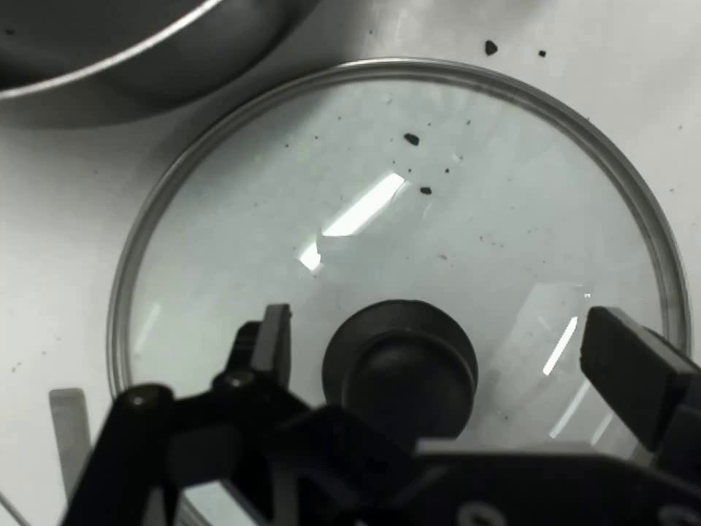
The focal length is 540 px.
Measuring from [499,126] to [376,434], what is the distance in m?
0.18

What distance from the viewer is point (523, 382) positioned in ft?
0.82

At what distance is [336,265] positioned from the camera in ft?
0.80

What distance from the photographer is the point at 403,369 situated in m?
0.20

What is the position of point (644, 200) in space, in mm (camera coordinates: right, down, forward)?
(128, -27, 238)

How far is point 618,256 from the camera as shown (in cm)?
24.4

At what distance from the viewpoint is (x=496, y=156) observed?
0.24 m

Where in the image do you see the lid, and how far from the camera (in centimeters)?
(399, 249), 24.3 centimeters

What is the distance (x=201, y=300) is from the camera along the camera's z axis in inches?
9.65

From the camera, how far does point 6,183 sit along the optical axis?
0.24 metres

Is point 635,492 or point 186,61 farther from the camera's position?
point 186,61

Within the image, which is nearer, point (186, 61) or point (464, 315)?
point (186, 61)

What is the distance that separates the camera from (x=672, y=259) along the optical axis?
9.47 inches

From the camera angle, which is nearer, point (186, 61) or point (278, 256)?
point (186, 61)

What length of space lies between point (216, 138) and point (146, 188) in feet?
0.13

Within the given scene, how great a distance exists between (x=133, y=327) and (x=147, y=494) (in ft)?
0.58

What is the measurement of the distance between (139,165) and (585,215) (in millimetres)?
200

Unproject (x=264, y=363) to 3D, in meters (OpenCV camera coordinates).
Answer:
(-0.020, 0.023, 0.123)
